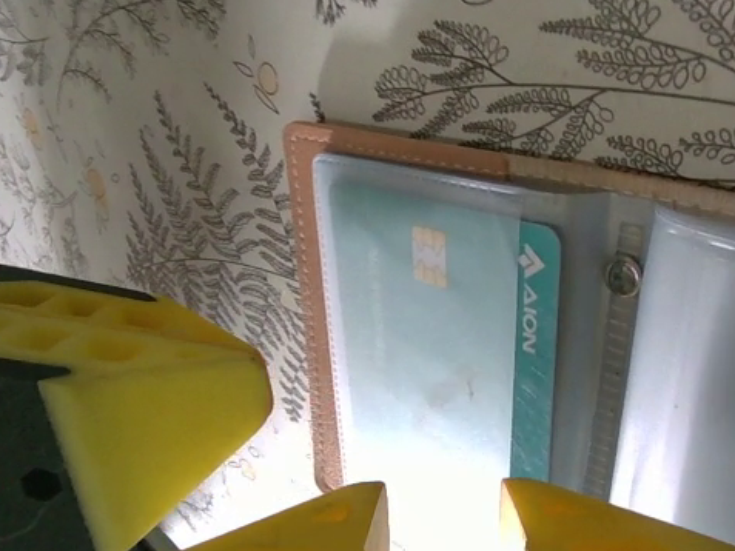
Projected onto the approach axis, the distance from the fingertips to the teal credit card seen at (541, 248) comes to 1.6 centimeters.
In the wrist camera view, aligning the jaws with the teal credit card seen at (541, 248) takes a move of 1.5 centimeters right and 3.7 centimeters up.
